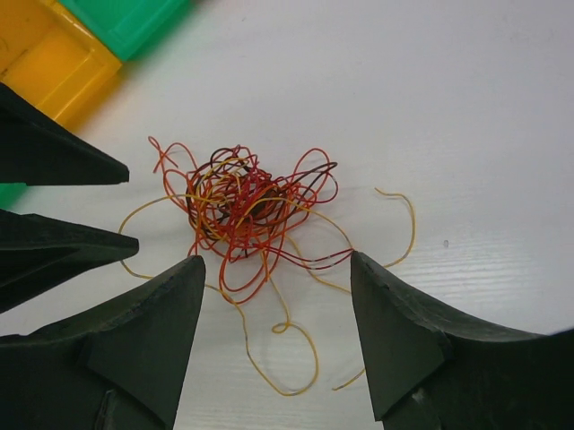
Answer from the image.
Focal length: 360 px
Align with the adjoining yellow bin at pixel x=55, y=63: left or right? left
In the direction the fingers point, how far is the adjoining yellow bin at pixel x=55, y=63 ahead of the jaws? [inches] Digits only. 13
